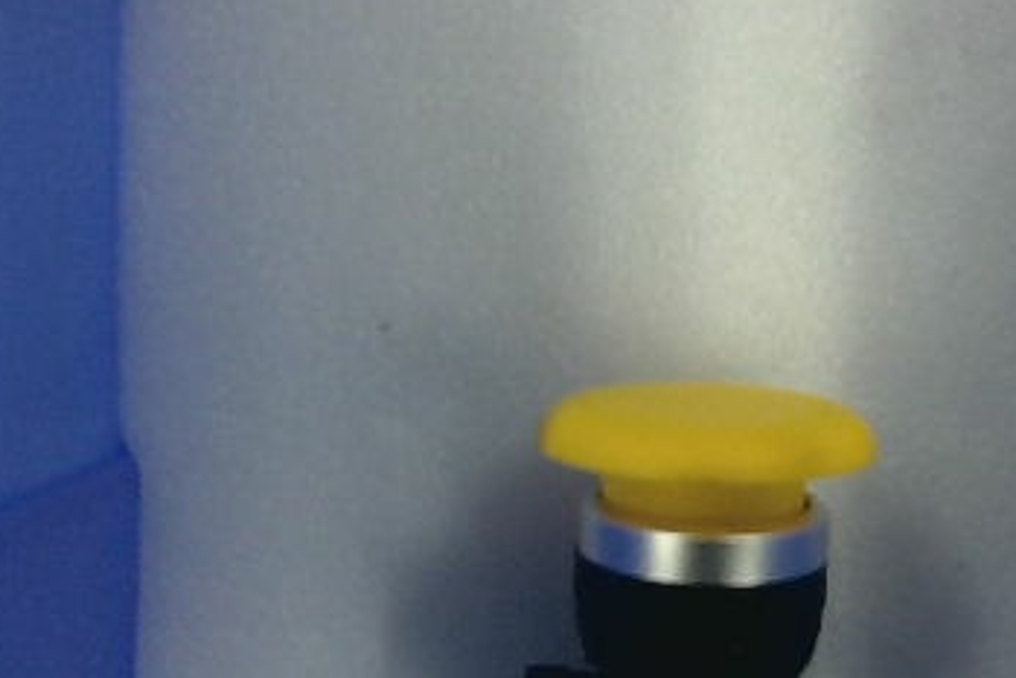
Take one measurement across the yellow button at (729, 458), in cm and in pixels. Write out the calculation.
Actual size: about 3.8 cm
Endpoints: (551, 458), (871, 458)
Apparent size = 871 - 551 = 320 px
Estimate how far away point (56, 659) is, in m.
0.154
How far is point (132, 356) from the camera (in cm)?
17.6
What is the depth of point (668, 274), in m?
0.176
